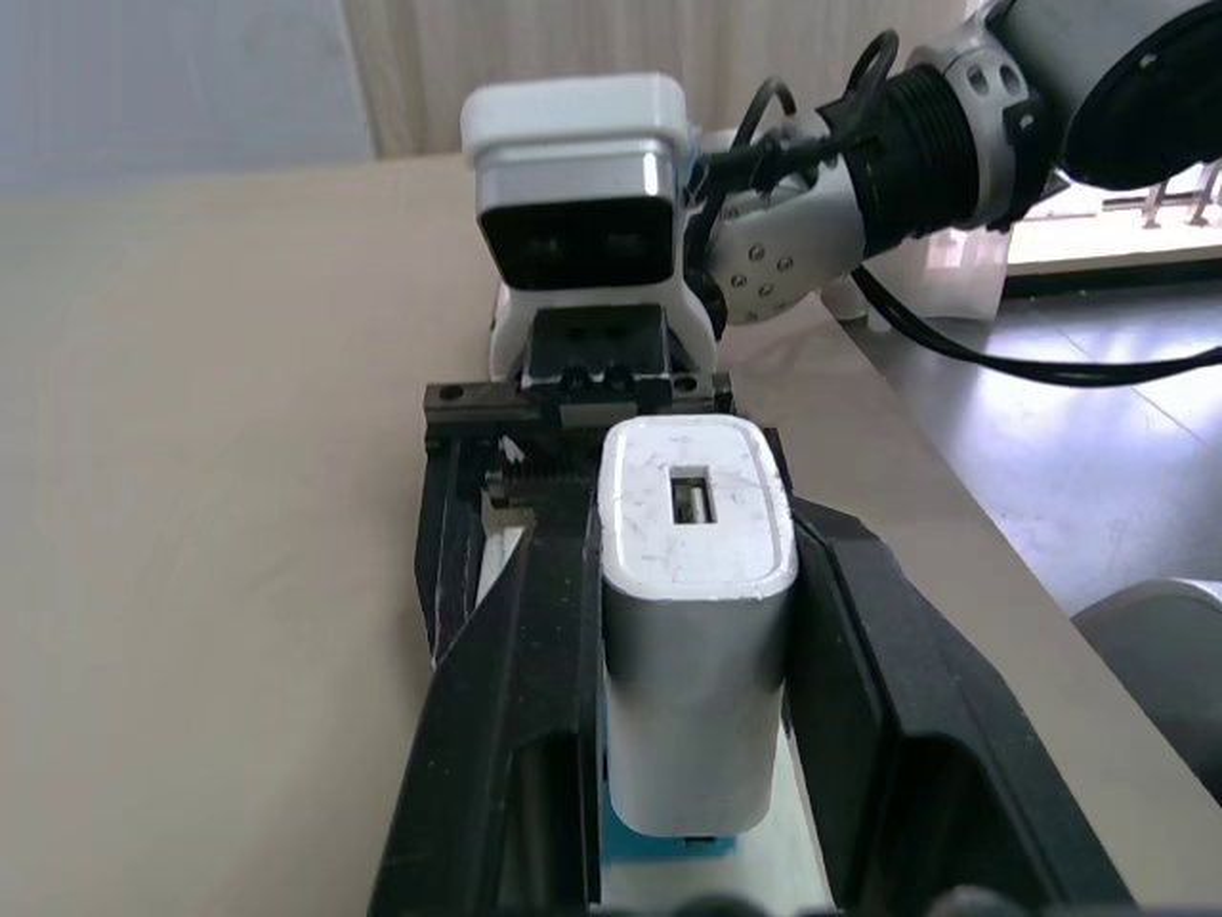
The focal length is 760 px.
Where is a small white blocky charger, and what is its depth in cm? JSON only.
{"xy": [694, 621], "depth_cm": 8.2}
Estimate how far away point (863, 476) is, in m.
0.259
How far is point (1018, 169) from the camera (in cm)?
26.0
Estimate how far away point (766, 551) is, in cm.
8.6
